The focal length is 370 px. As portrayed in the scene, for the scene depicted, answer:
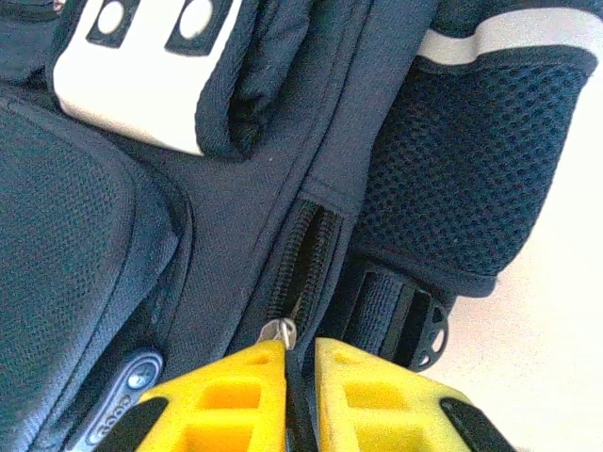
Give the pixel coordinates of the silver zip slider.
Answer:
[279,331]

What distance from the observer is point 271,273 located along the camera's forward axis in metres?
0.11

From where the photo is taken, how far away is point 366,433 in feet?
0.18

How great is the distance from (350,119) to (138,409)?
0.271 ft

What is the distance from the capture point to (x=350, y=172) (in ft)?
0.34

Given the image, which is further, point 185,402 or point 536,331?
point 536,331

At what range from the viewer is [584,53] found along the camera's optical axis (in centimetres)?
9.7

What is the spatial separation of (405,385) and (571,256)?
0.16 m

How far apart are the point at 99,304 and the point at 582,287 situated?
20.6 cm

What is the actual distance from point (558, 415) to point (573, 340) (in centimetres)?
3.9

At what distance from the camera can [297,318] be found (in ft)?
0.33

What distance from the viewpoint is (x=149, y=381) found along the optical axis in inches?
4.58

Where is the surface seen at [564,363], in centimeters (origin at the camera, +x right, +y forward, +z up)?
(13.1, 18.1, -6.8)

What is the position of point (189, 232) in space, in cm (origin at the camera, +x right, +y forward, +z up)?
(-3.5, 11.7, -0.2)

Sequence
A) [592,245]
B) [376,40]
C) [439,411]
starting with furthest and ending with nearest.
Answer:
[592,245]
[376,40]
[439,411]

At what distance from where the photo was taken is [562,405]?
18.1cm

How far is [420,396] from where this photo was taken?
6.4cm

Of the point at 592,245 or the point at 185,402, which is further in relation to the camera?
the point at 592,245
